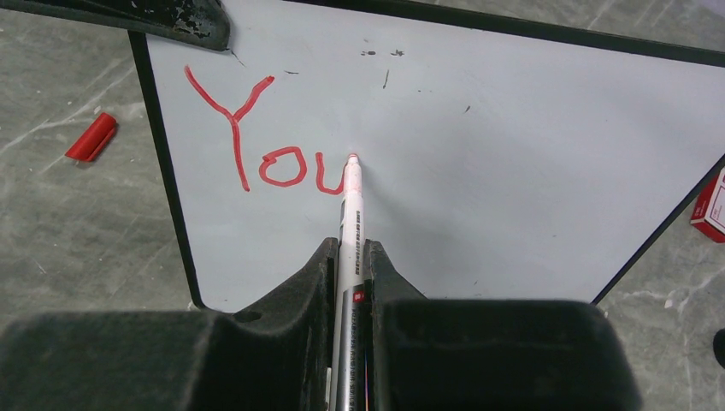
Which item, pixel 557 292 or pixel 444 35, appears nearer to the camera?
pixel 444 35

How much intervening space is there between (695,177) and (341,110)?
0.685 feet

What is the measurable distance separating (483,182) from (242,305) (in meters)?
0.179

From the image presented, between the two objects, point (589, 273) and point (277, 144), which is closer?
point (277, 144)

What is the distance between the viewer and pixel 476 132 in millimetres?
182

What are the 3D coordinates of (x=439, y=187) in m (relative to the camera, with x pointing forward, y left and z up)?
(0.202, -0.038, 0.009)

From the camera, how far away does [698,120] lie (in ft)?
0.615

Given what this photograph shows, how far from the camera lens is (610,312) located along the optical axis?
0.345 meters

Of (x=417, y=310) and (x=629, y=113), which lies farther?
(x=629, y=113)

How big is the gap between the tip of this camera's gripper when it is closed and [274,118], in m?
0.072

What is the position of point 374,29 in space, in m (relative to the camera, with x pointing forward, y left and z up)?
(0.148, -0.002, 0.070)

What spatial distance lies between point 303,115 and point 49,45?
0.272m

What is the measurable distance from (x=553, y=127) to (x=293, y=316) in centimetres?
16.4

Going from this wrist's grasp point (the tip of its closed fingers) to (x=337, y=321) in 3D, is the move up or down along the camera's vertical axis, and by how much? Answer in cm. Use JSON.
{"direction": "down", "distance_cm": 1.9}

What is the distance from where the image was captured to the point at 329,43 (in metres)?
0.150

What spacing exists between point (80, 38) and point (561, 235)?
39.6 cm

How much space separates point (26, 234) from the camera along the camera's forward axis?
0.863ft

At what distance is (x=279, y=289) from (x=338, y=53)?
10.2 cm

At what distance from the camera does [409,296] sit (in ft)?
0.294

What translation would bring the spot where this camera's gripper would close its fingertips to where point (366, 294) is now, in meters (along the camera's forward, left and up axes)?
(-0.024, -0.005, -0.012)

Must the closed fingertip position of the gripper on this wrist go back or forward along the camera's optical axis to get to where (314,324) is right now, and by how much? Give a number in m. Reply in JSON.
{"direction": "back", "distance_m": 0.057}

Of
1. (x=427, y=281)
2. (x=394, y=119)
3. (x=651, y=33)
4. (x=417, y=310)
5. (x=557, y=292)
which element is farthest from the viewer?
(x=651, y=33)

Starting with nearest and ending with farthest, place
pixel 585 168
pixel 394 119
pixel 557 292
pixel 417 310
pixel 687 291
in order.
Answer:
pixel 417 310
pixel 394 119
pixel 585 168
pixel 557 292
pixel 687 291

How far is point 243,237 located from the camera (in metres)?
0.216

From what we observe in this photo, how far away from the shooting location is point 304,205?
0.668ft

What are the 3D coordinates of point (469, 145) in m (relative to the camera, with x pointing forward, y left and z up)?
(0.186, -0.050, 0.029)

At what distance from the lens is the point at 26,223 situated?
26.5cm
